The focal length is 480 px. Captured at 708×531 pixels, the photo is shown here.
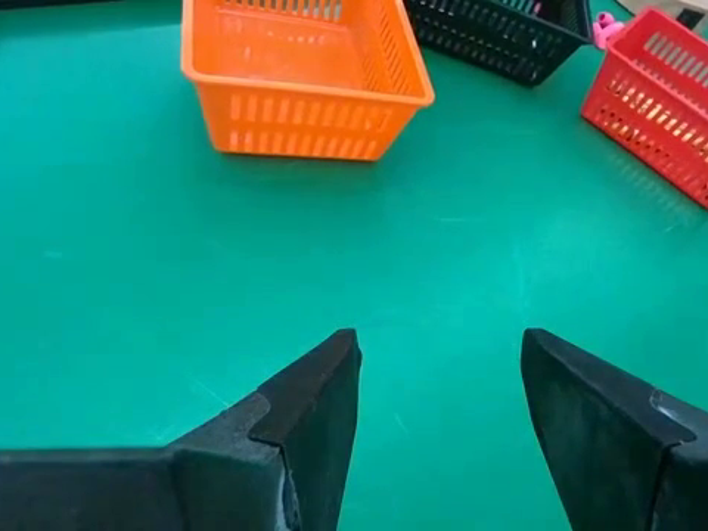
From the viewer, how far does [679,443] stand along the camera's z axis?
0.179 ft

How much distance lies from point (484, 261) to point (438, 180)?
6.0cm

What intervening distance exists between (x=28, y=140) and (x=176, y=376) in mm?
138

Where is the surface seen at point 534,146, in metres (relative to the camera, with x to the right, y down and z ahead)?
(0.130, -0.085, 0.333)

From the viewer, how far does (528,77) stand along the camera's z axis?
1.174ft

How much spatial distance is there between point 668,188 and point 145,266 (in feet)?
1.177

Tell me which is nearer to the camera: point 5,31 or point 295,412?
point 295,412

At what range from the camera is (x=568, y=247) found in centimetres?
29.0

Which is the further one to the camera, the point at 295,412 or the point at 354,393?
the point at 354,393

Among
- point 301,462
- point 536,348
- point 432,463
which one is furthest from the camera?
point 432,463

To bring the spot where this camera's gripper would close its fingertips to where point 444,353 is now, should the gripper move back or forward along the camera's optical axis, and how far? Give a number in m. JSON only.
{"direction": "forward", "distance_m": 0.125}

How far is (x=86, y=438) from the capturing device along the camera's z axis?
0.594 ft

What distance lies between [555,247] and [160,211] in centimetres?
22.3

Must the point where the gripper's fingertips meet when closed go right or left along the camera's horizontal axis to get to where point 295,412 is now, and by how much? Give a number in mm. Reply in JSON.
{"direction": "left", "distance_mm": 28}

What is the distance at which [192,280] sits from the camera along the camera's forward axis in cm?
22.2

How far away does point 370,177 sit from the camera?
0.281 m

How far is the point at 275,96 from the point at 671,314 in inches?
10.41

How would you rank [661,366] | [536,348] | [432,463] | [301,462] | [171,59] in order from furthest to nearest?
[171,59], [661,366], [432,463], [536,348], [301,462]

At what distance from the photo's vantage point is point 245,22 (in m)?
0.316

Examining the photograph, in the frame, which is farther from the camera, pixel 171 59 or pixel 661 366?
pixel 171 59

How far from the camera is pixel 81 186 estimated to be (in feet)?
0.765

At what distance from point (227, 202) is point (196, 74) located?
0.063 metres

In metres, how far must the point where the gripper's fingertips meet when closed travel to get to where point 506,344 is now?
0.150

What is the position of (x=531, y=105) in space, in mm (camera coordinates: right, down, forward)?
(137, -123, 358)

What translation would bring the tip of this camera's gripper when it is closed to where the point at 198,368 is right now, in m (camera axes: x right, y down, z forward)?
(-0.083, 0.022, 0.095)

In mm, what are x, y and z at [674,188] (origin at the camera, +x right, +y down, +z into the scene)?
(246, -60, 345)

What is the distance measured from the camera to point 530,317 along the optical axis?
0.256 meters
